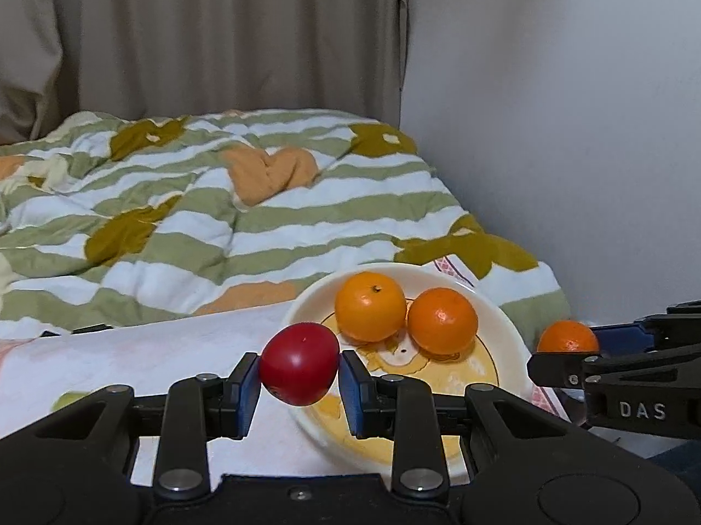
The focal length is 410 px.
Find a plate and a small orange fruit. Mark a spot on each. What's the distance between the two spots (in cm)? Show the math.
Plate: at (497, 358), depth: about 31.3 cm
Small orange fruit: at (369, 302), depth: about 31.2 cm
Offset in the image plane: about 12.3 cm
Depth offset = 31.3 - 31.2 = 0.1 cm
Distance = sqrt(offset in the image plane^2 + depth offset^2) = sqrt(12.3^2 + 0.1^2) = 12.3 cm
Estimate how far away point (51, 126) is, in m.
1.097
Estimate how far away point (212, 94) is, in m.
1.275
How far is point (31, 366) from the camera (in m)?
0.298
